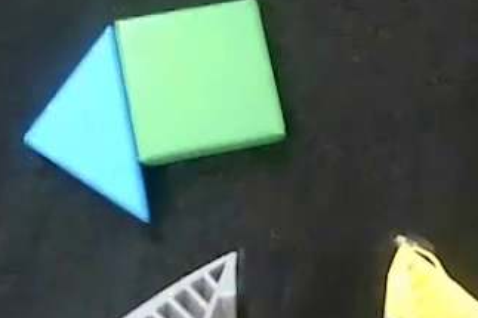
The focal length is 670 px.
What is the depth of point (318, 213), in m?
0.17
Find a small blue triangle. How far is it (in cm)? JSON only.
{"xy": [93, 139], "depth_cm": 15.7}
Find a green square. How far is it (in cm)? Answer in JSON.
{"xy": [197, 80], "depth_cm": 16.1}
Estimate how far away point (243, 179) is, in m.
0.17
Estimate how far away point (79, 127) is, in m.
0.16
